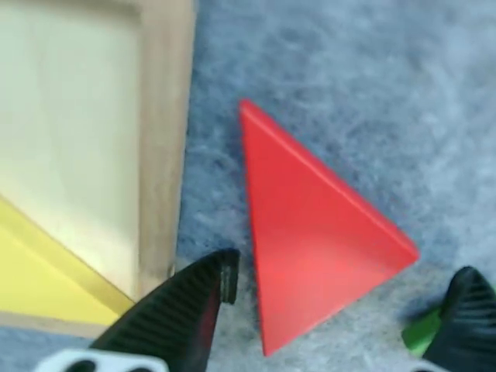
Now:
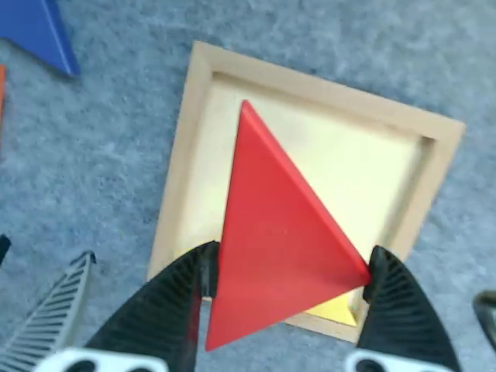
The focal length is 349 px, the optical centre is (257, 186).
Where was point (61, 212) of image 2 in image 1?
out of view
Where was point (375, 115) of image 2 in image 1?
out of view
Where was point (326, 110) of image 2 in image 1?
out of view
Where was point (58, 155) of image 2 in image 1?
out of view
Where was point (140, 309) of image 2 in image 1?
on the gripper
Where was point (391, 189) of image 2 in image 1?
[119, 119]
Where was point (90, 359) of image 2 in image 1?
on the gripper
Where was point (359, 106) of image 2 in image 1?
out of view
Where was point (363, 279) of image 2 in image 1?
on the gripper
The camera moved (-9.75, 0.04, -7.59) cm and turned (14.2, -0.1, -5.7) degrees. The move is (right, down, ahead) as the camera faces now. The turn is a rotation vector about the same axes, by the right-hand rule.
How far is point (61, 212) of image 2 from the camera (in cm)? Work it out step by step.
Same point in image 1: out of view, so can't triangulate
Depth ≈ 18.2 cm
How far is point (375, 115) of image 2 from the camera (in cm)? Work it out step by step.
Same point in image 1: out of view, so can't triangulate
Depth ≈ 15.2 cm
